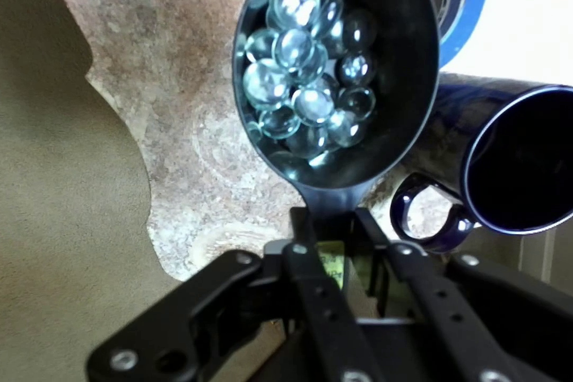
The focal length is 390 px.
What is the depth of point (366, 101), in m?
0.18
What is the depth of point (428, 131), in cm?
23.7
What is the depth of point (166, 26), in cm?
25.3
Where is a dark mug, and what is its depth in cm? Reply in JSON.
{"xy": [500, 154], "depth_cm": 25.8}
